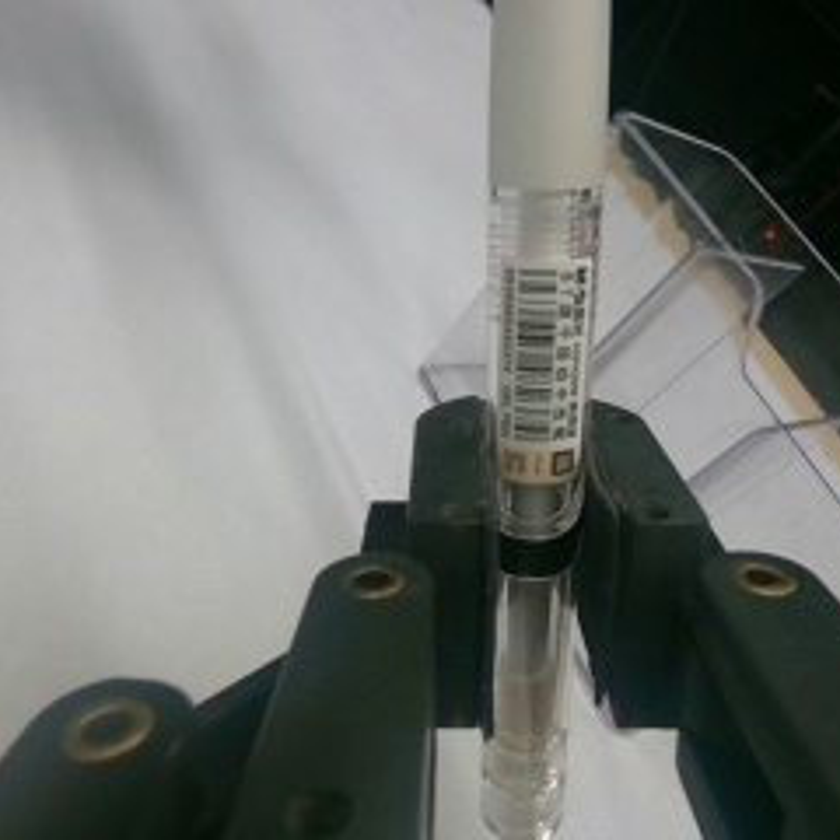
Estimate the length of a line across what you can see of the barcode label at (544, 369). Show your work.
Physical size: about 2.3 cm
Endpoints: (544, 264), (544, 481)
Apparent size = 481 - 264 = 217 px
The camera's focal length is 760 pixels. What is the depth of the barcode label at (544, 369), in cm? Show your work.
Depth = focal length * physical size / apparent size = 760 * 2.3 / 217 = 8.1 cm
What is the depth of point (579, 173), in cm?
7.3
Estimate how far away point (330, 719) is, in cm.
5.3
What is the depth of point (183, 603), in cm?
15.8
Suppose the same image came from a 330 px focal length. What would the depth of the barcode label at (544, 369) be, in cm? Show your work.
Depth = focal length * physical size / apparent size = 330 * 2.3 / 217 = 3.5 cm
